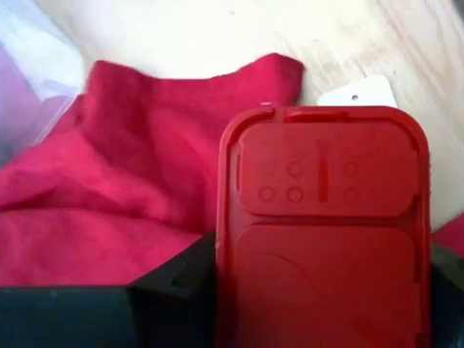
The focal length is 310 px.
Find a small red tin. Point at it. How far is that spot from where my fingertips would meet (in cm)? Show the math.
Where the fingertips would meet: at (297, 232), depth: about 11.0 cm
Small red tin: at (324, 241), depth: about 6.4 cm
Forward = object depth - fingertip depth = 6.4 - 11.0 = -4.6 cm
Right of the fingertips: about 0.1 cm
Down from the fingertips: about -0.6 cm
Total distance = sqrt(forward^2 + right^2 + down^2) = sqrt((-4.6)^2 + 0.1^2 + (-0.6)^2) = 4.6 cm
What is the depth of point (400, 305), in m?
0.06
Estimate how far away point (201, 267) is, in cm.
6.8
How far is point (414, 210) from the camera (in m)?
0.07
